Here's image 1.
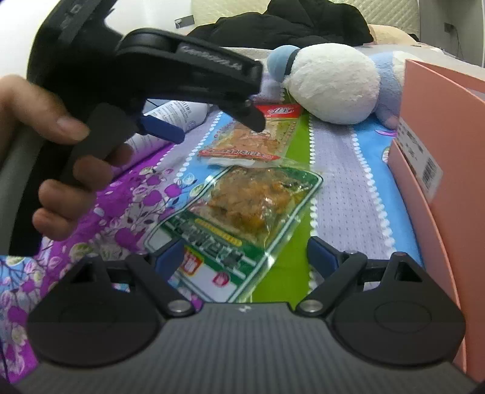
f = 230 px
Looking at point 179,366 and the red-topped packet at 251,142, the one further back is the red-topped packet at 251,142.
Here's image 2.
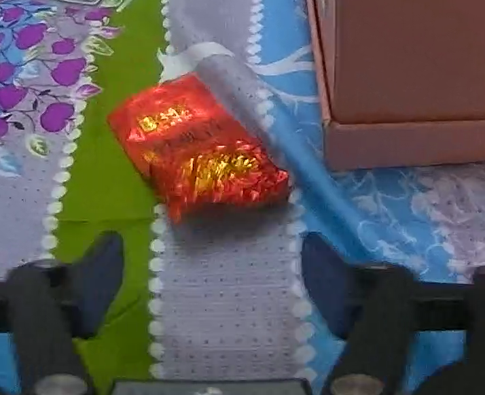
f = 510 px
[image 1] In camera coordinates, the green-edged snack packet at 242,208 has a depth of 0.194 m.
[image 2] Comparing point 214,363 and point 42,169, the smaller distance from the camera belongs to point 214,363.
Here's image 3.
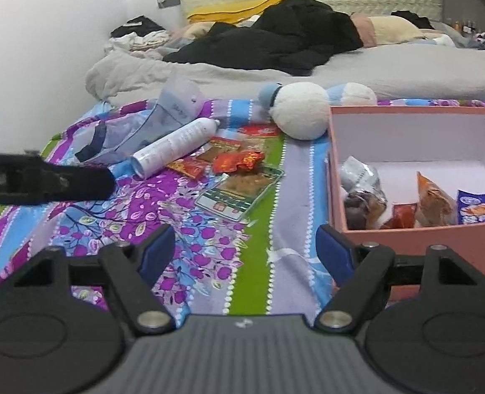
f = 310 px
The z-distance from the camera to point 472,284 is 0.064 m.
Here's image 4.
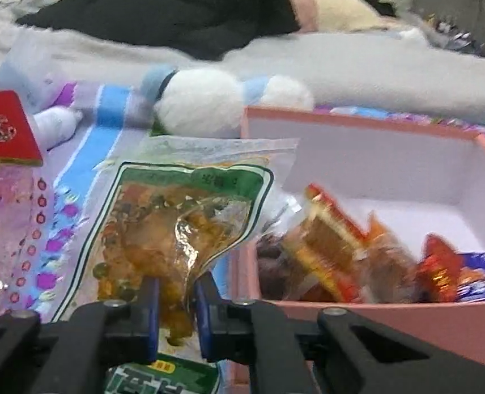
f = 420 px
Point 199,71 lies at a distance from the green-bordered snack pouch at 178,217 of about 0.490 m.
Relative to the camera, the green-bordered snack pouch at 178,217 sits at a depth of 0.160 m.
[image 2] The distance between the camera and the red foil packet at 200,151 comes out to 0.219 m.
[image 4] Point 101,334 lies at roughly 0.081 m from the camera.
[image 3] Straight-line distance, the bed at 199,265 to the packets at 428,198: 0.320 m.
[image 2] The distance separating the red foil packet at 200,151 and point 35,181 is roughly 0.084 m.
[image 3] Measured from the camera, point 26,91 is 1.170 m away.
